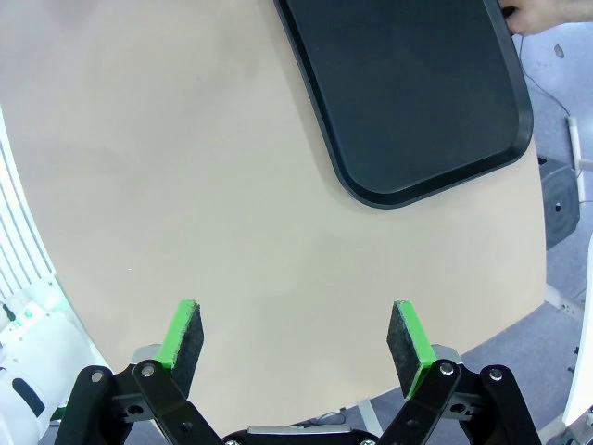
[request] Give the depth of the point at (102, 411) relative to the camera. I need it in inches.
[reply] 2.9
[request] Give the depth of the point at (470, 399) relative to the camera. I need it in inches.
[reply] 3.2
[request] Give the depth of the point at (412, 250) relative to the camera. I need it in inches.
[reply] 14.1
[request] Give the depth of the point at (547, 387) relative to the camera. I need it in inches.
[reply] 66.6
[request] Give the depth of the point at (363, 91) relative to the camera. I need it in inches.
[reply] 12.0
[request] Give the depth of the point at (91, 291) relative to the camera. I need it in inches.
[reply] 12.7
